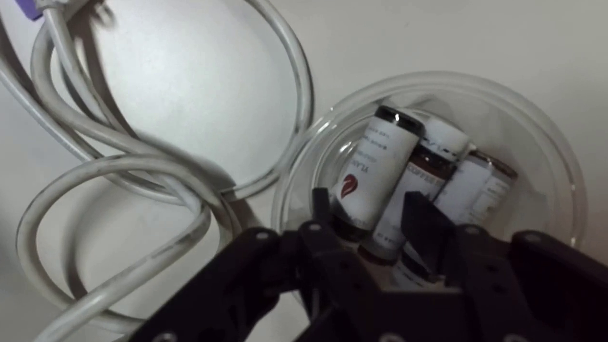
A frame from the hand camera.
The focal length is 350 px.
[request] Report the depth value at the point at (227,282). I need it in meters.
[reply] 0.095 m.
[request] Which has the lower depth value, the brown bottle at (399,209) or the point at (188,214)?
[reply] The brown bottle at (399,209).
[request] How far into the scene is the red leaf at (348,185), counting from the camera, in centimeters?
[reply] 16.9 cm.
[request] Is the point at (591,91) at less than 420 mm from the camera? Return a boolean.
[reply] True
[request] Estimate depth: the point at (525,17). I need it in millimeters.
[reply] 207 mm.
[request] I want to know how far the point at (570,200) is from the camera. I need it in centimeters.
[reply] 21.7 cm.
